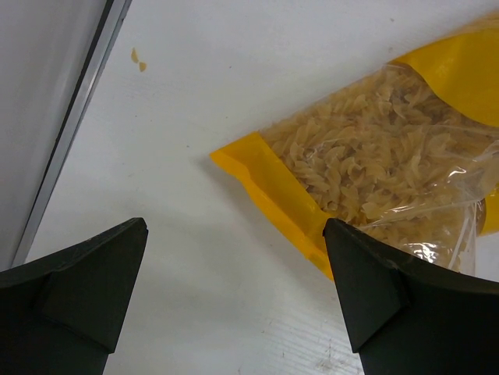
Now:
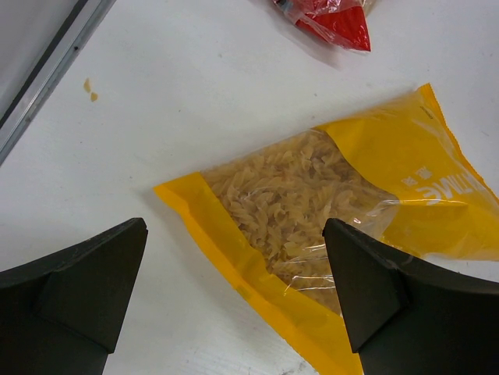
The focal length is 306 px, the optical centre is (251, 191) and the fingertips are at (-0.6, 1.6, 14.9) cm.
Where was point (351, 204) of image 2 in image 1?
[448, 150]
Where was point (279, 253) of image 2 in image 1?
[357, 216]
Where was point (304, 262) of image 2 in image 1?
[389, 226]
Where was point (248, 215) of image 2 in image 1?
[316, 175]
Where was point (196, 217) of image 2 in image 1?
[258, 182]
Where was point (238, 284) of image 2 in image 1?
[310, 253]
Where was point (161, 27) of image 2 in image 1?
out of view
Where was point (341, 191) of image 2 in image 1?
[433, 136]
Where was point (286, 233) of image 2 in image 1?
[364, 192]
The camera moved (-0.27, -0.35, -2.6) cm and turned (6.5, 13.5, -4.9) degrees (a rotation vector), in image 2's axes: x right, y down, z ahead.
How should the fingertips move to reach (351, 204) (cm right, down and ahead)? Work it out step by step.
In image 1: (448, 150)
Lens distortion: small
Corrected for the turn = (448, 150) rotated by (-6.5, -13.5, 4.9) degrees = (358, 200)
Shift in x = 358 - 351 = 7 px, too small to triangulate
Depth ≈ 21.7 cm
Right of the camera = (x - centre x) · depth / focal length = (351 - 251) · 21.7 / 306 = 7.1 cm
Down from the camera = (y - centre y) · depth / focal length = (204 - 191) · 21.7 / 306 = 0.9 cm
From the fingertips = (right, down, depth) - fingertips = (7.1, 0.9, 21.7) - (-0.6, 1.6, 14.9) = (7.7, -0.7, 6.8) cm
If I closed now, would that point be between the fingertips? no
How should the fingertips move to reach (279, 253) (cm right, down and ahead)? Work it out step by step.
In image 1: (357, 216)
Lens distortion: small
Corrected for the turn = (357, 216) rotated by (-6.5, -13.5, 4.9) degrees = (278, 255)
Shift in y = 255 - 253 = 2 px, too small to triangulate
Depth ≈ 20.3 cm
Right of the camera = (x - centre x) · depth / focal length = (279 - 251) · 20.3 / 306 = 1.9 cm
Down from the camera = (y - centre y) · depth / focal length = (253 - 191) · 20.3 / 306 = 4.1 cm
From the fingertips = (right, down, depth) - fingertips = (1.9, 4.1, 20.3) - (-0.6, 1.6, 14.9) = (2.5, 2.5, 5.4) cm
If I closed now, would that point be between the fingertips? no
